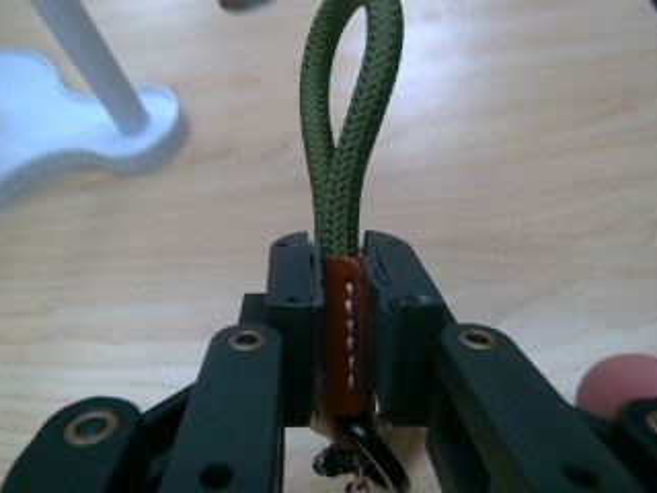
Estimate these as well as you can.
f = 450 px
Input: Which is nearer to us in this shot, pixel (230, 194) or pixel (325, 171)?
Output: pixel (325, 171)
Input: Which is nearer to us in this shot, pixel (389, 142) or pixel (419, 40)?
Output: pixel (389, 142)
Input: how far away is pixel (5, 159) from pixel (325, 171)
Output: roughly 253 millimetres
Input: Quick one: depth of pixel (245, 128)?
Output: roughly 262 millimetres
